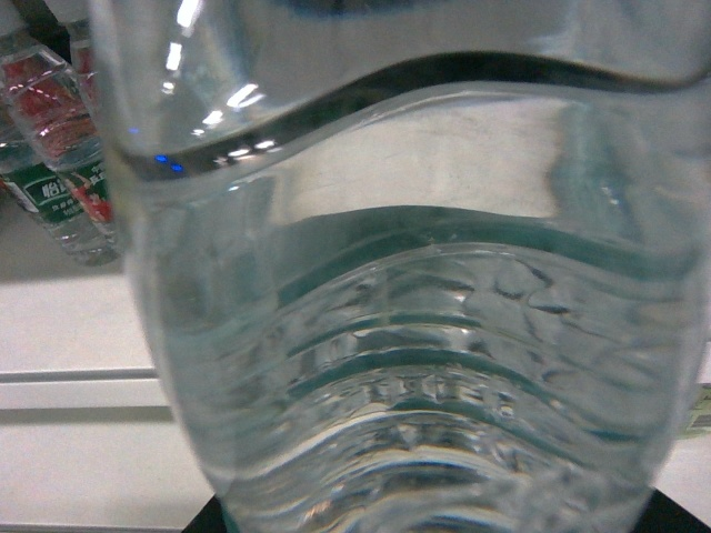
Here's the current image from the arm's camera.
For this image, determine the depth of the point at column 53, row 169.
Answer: about 34.8cm
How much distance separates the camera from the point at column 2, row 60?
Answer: about 30.3cm
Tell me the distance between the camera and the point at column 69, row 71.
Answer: about 31.3cm
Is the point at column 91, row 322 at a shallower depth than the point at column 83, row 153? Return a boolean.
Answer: false
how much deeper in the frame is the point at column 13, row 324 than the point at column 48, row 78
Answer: about 9.7cm
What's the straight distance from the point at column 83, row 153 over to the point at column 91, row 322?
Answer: about 14.8cm
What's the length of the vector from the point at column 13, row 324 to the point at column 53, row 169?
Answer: about 16.2cm
